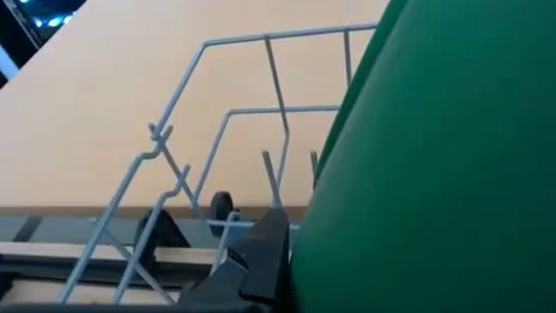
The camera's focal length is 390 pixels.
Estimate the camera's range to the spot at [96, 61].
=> around 64.3cm
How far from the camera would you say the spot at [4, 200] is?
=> around 45.2cm
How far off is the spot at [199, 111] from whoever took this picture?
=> around 49.2cm
